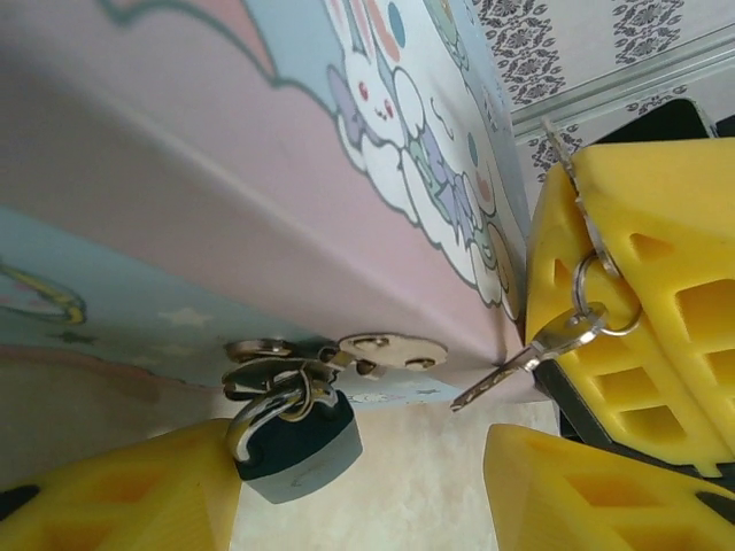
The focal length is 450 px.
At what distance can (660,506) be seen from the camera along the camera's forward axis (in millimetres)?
61

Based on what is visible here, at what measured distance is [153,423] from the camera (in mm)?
100

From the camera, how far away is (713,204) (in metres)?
0.068

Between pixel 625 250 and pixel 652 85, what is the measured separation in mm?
680

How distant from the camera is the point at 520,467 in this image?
0.075m

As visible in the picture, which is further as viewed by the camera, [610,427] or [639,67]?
[639,67]

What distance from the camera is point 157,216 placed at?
3.6cm

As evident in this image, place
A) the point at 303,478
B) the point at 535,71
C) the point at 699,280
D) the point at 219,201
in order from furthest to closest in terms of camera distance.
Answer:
the point at 535,71, the point at 303,478, the point at 699,280, the point at 219,201

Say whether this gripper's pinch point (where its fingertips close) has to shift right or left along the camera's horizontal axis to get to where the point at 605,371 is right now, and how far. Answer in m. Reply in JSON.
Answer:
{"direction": "right", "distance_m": 0.047}

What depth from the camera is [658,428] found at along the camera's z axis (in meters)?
0.091

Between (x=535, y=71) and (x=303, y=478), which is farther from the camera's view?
(x=535, y=71)

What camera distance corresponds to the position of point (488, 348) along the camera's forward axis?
0.243 ft

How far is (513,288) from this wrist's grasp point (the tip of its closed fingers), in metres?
0.046

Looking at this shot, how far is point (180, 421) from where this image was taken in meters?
0.106

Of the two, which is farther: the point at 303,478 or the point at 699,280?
the point at 303,478

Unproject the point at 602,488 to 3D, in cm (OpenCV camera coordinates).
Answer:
(3.9, 3.4, 7.2)

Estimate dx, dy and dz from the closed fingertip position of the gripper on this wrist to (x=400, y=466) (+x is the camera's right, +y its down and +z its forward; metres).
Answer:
(0.016, 0.045, 0.096)

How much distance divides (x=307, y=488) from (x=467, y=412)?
203 millimetres

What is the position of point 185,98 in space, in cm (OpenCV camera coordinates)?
(-1.2, -1.2, 3.1)

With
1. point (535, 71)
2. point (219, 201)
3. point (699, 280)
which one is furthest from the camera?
point (535, 71)

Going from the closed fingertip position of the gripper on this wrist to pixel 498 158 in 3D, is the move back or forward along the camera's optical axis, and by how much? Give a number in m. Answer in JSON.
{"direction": "forward", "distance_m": 0.024}

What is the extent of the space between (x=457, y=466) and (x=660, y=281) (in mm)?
199

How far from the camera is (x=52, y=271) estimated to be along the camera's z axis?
0.045 m

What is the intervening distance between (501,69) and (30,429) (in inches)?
24.67

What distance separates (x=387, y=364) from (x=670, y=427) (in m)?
0.062

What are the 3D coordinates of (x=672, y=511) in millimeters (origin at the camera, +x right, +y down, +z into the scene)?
(42, 31, 60)

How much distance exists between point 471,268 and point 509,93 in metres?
0.638
